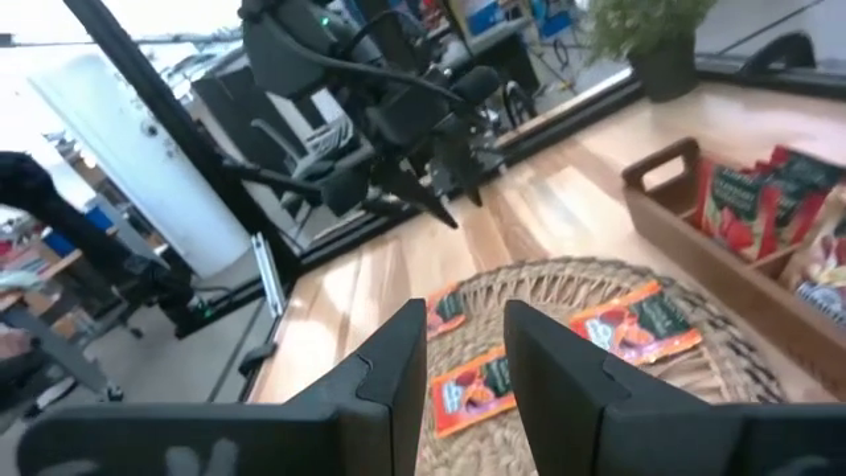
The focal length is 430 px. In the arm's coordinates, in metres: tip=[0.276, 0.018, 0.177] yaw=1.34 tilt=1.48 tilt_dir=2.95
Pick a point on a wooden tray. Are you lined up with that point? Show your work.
Wooden tray: pixel (800, 331)
Where the gripper would land if it went straight down: below the image
Offset right in the image ≈ 0.132 m
Offset up in the image ≈ 0.089 m
Image right, in the arm's axes = (cos(yaw), sin(yaw)) = (cos(1.34), sin(1.34)) = (0.229, 0.973)
Image up, in the arm's axes = (-sin(yaw), cos(yaw)) = (-0.973, 0.229)
Move = offset right · image right + offset up · image up = 0.132 · (0.229, 0.973) + 0.089 · (-0.973, 0.229) = (-0.056, 0.149) m
Target = tip + move = (0.276, 0.018) + (-0.056, 0.149) = (0.220, 0.167) m
Length of the move = √((-0.056)² + 0.149²) = 0.159 m
Lined up (within 0.02 m)? 0.159 ≥ 0.02, so no
